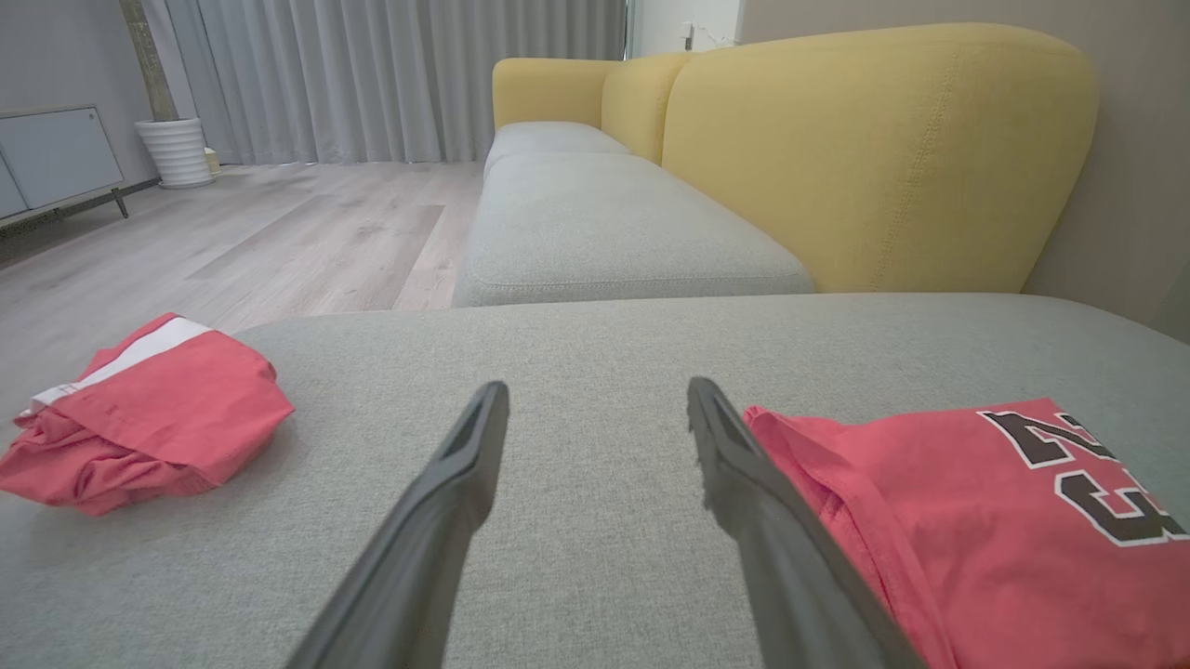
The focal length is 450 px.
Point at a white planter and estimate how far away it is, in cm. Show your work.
Position in the image: (177, 149)
Edges: (153, 160), (205, 139)
Span in pixels = √((205 - 153)² + (160 - 139)²) = 56 px
Actual span ≈ 30.7 cm
Depth = focal length × actual span / span in pixels = 450 × 30.7 / 56 = 246.7 cm
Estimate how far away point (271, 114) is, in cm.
318.1
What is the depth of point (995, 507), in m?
0.213
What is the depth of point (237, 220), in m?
2.037
